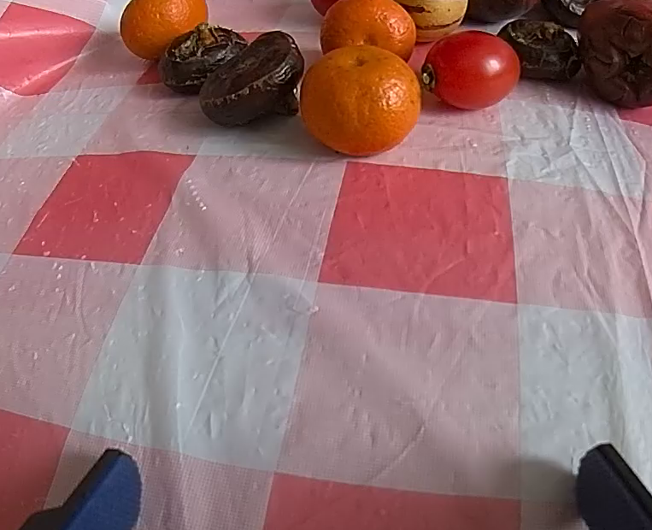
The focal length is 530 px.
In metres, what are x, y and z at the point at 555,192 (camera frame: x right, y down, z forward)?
(0.080, -0.026, 0.171)

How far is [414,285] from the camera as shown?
147 mm

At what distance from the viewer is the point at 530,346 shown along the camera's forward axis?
0.132 metres

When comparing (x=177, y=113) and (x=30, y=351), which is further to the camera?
(x=177, y=113)

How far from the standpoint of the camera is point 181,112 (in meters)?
0.215

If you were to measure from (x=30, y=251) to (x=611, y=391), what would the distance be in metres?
0.191

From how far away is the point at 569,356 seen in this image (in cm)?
12.9

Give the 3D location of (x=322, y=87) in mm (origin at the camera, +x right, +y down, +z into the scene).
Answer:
(-2, -59, 168)

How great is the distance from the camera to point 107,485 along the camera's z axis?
9.4cm

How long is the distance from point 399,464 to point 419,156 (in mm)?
112

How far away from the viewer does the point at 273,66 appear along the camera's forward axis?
0.184 metres

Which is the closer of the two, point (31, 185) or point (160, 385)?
point (160, 385)

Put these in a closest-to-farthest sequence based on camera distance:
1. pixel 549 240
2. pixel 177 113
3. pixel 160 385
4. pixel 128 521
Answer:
pixel 128 521, pixel 160 385, pixel 549 240, pixel 177 113

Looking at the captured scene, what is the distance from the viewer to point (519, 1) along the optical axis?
0.240 metres

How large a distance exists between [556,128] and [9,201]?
0.226 m

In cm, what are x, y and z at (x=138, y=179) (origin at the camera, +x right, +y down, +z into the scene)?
(-7.0, -3.3, 18.7)

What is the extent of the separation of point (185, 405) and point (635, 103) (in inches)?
8.61

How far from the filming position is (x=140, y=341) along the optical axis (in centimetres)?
14.0

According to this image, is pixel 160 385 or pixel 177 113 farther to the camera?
pixel 177 113

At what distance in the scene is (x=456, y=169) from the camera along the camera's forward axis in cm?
18.0

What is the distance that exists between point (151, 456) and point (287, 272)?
65mm

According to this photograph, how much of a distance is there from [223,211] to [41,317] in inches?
2.72

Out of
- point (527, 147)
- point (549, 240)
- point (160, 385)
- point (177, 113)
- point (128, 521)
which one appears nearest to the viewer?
point (128, 521)
